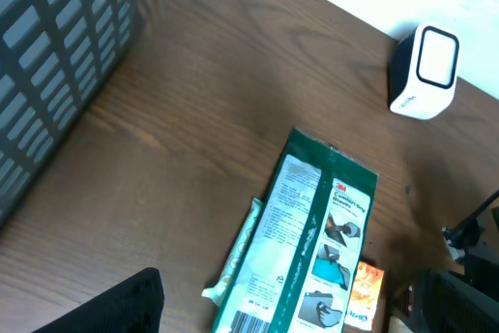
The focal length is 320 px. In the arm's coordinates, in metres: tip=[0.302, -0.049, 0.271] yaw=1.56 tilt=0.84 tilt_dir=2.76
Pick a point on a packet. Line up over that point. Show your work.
Packet: at (214, 293)
Spot straight below the gripper: (193, 276)
Offset right in the image ≈ 0.024 m
Offset up in the image ≈ -0.018 m
Image right, in the arm's axes = (cos(yaw), sin(yaw)) = (cos(1.56), sin(1.56)) = (0.011, 1.000)
Image up, in the arm's axes = (-sin(yaw), cos(yaw)) = (-1.000, 0.011)
Move = offset right × image right + offset up × image up = 0.024 × (0.011, 1.000) + (-0.018) × (-1.000, 0.011) = (0.018, 0.024) m
New position = tip + move = (0.302, -0.049) + (0.018, 0.024) = (0.320, -0.025) m
Distance to move = √(0.018² + 0.024²) = 0.030 m
Lined up already (within 0.02 m)? 0.030 ≥ 0.02, so no
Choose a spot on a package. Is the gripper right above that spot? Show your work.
Package: at (282, 310)
Spot straight below the gripper: (193, 276)
Offset right in the image ≈ 0.089 m
Offset up in the image ≈ -0.032 m
Image right, in the arm's axes = (cos(yaw), sin(yaw)) = (cos(1.56), sin(1.56)) = (0.011, 1.000)
Image up, in the arm's axes = (-sin(yaw), cos(yaw)) = (-1.000, 0.011)
Move = offset right × image right + offset up × image up = 0.089 × (0.011, 1.000) + (-0.032) × (-1.000, 0.011) = (0.033, 0.089) m
New position = tip + move = (0.302, -0.049) + (0.033, 0.089) = (0.335, 0.040) m
Distance to move = √(0.033² + 0.089²) = 0.095 m
Lined up (within 0.02 m)? 0.095 ≥ 0.02, so no
